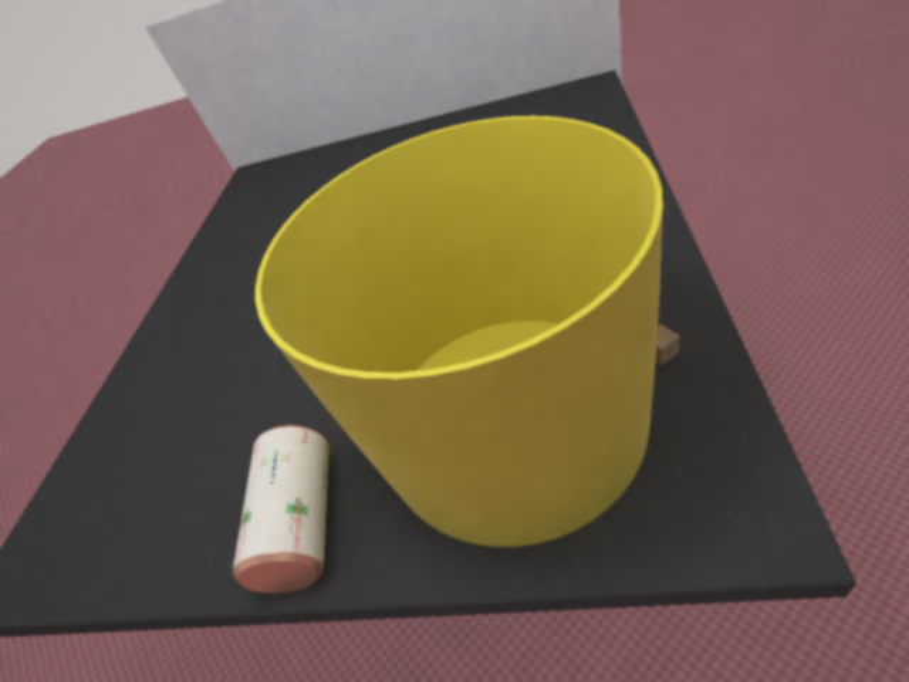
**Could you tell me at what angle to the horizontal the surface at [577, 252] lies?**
Approx. 88 degrees

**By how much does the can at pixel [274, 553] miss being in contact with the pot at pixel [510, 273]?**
Approx. 4.5 centimetres

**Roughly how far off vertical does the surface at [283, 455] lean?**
Approx. 71 degrees

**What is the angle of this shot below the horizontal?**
Approx. 44 degrees

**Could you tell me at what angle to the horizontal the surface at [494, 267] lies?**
Approx. 88 degrees

